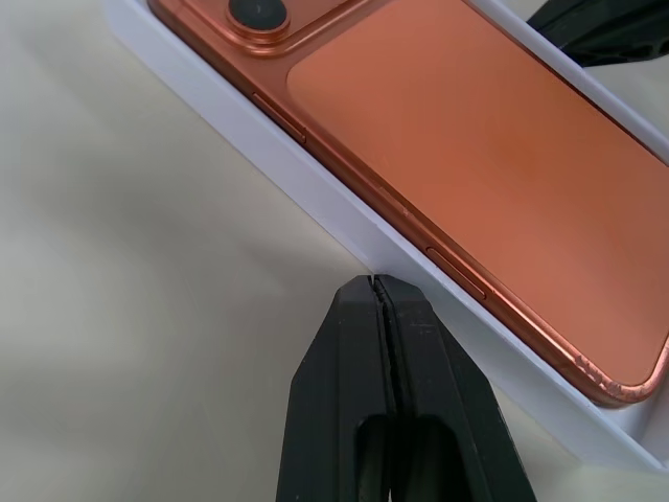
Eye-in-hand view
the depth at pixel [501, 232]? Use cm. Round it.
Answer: Around 9 cm.
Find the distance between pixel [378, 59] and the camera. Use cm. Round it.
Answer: Around 10 cm.
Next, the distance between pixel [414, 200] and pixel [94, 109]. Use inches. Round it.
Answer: Around 3 in.
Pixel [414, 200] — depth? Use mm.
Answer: Around 90 mm.
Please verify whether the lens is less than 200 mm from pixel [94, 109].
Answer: Yes.
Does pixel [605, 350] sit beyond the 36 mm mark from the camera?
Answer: Yes.
